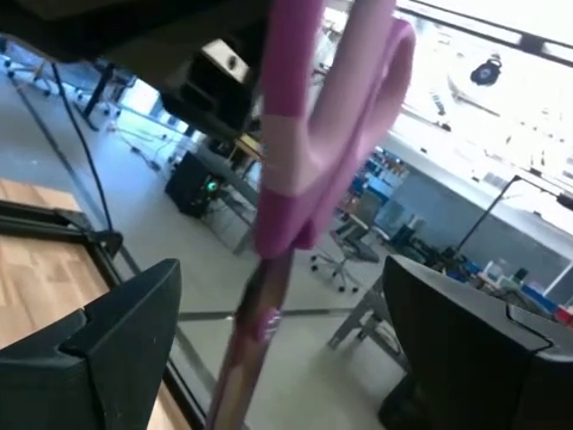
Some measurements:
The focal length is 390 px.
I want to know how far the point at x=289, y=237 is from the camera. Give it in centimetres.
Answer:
9.1 centimetres
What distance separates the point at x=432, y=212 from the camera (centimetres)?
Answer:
443.7 centimetres
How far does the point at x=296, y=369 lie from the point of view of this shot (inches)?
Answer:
101.5 inches
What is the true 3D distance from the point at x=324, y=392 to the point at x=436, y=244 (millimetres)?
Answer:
2410 millimetres
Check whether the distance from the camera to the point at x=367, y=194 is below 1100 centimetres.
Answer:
Yep
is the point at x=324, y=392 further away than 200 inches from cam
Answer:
Nope
